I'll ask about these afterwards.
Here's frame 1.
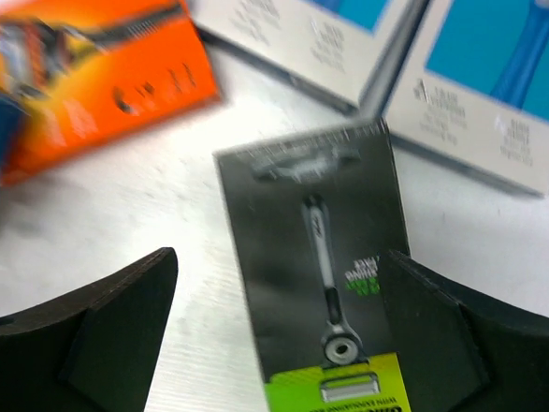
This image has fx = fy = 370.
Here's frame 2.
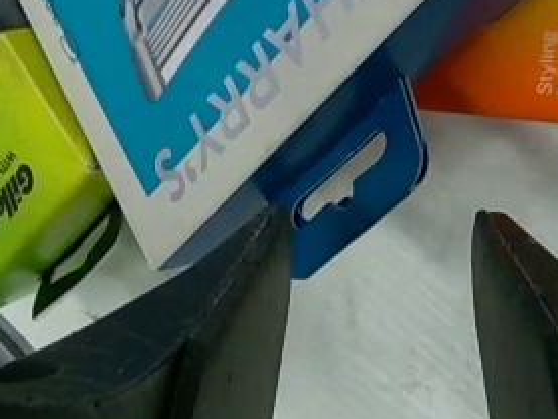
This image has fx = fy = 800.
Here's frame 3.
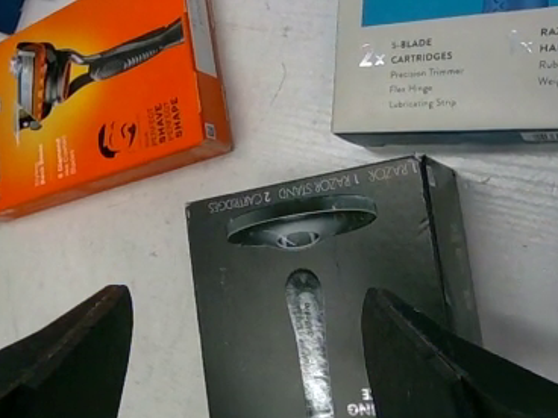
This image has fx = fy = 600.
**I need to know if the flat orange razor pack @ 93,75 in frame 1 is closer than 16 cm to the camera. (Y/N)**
N.

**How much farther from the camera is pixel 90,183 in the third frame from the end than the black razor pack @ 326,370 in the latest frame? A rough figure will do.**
6 cm.

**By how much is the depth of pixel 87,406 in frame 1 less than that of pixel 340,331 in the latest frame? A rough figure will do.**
12 cm.

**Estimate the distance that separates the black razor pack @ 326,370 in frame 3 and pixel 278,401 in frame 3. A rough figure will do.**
2 cm.

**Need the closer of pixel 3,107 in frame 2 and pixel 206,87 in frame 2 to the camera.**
Pixel 206,87 in frame 2.

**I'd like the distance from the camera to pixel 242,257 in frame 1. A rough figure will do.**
21 cm.

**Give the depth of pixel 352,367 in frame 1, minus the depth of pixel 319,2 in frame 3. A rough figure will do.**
-6 cm.

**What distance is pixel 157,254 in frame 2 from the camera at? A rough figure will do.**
20 cm.

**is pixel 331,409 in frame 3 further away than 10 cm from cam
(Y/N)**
Y.

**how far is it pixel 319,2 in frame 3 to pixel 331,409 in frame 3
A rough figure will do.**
18 cm.

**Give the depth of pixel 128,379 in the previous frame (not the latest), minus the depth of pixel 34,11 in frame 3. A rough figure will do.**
-29 cm.

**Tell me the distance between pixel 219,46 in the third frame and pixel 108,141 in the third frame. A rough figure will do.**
7 cm.

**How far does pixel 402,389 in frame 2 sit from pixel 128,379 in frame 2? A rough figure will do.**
18 cm.

